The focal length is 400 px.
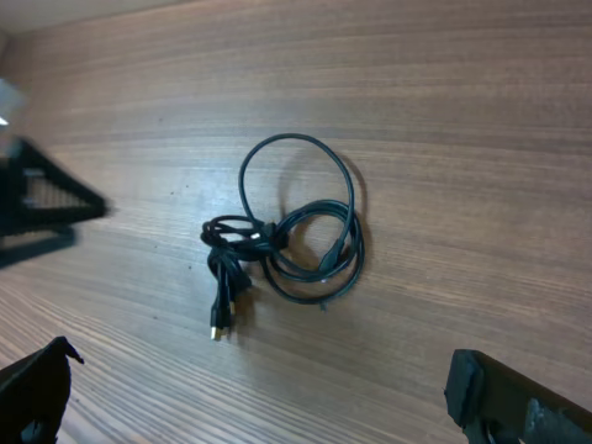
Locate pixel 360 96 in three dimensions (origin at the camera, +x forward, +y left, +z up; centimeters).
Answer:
(45.3, -7.1, 14.0)

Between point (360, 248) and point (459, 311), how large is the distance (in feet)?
0.337

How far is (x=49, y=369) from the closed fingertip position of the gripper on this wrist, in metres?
0.047

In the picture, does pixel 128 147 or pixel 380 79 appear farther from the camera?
pixel 128 147

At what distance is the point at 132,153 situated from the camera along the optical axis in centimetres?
56.9

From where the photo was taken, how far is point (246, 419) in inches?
15.50

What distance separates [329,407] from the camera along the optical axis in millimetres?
369

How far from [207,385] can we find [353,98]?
353mm

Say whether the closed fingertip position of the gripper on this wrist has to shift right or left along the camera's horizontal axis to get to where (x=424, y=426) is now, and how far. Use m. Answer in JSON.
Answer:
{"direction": "right", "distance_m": 0.114}

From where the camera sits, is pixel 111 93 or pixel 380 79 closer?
pixel 380 79

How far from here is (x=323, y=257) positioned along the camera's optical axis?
399 mm

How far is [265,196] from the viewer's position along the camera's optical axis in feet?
1.513

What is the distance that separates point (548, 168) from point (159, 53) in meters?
0.545

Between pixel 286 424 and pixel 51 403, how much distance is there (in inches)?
13.18

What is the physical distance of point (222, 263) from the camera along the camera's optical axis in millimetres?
414

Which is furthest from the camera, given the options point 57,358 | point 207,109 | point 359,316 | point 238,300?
point 207,109

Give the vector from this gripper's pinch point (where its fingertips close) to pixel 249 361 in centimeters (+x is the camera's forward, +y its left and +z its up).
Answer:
(31.5, 4.0, -11.0)

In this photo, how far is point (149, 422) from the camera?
16.98 inches

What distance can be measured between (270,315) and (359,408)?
0.399 ft

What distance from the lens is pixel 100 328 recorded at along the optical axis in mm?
496

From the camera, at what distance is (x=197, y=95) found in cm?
55.2

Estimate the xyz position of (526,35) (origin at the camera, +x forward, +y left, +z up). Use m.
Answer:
(0.405, -0.223, 0.182)

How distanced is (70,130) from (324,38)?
0.446 metres

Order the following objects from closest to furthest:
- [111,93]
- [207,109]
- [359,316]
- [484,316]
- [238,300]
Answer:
1. [484,316]
2. [359,316]
3. [238,300]
4. [207,109]
5. [111,93]

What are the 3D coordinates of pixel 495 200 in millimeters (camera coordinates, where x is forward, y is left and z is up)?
(370, -177, 19)

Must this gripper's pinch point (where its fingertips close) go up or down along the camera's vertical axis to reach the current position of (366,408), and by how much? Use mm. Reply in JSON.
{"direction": "down", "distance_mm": 130}

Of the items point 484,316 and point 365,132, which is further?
point 365,132
